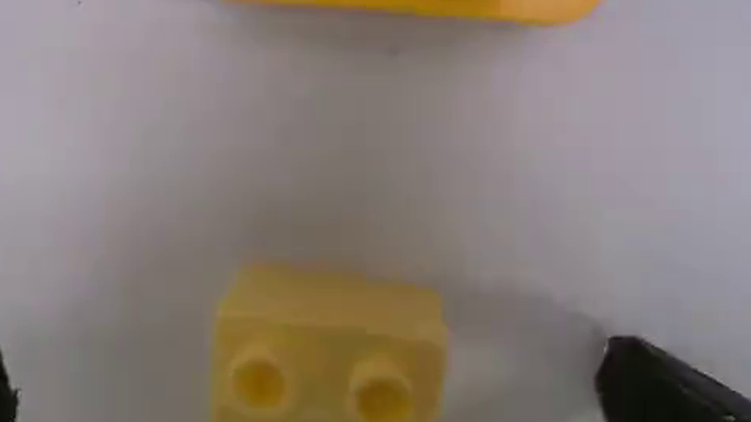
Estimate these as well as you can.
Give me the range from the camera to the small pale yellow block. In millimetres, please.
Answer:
81 millimeters
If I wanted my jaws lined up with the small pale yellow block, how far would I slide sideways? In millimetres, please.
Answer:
right by 2 millimeters
